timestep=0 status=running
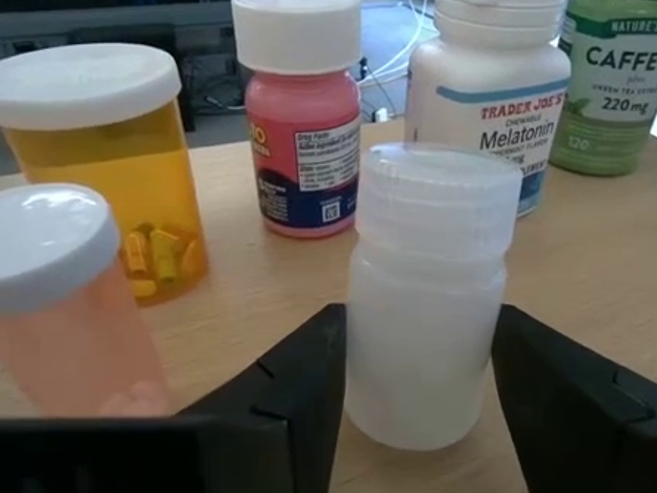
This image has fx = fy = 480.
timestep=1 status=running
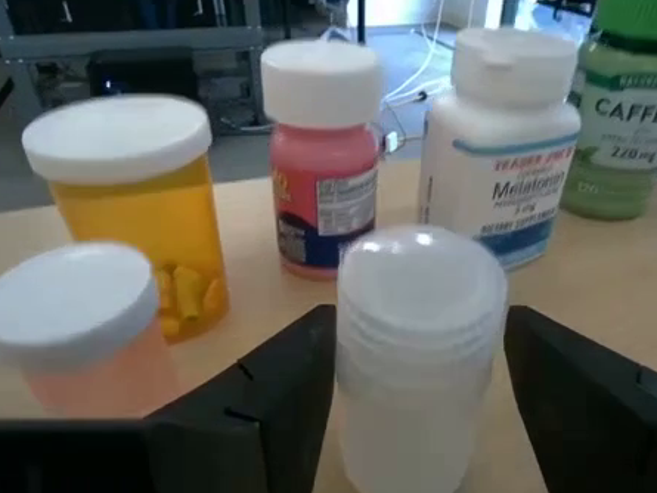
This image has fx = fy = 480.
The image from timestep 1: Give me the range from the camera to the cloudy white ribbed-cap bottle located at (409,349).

The camera is 3.8 in from the cloudy white ribbed-cap bottle located at (409,349).

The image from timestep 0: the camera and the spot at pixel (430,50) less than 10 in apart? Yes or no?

Yes.

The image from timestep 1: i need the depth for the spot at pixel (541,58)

5.6 in from the camera.

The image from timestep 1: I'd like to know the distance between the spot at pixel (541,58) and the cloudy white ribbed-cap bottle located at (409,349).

Just about 4.1 in.

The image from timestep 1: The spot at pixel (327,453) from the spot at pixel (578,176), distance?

approx 6.6 in

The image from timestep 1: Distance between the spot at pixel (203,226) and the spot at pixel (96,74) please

Best guess: 81.1 in.

